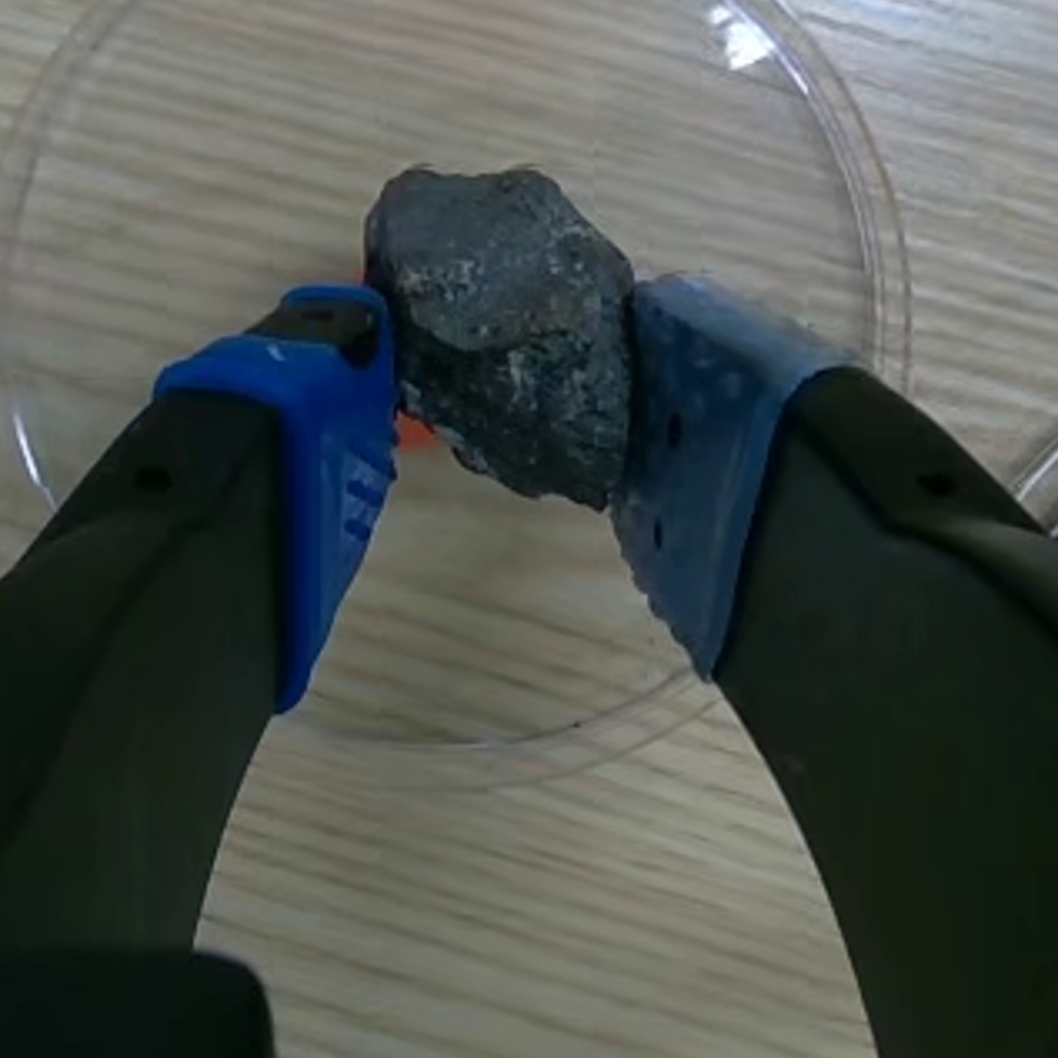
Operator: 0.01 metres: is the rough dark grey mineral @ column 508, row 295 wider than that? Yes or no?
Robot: yes
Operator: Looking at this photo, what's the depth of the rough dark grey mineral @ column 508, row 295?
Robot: ~0.138 metres
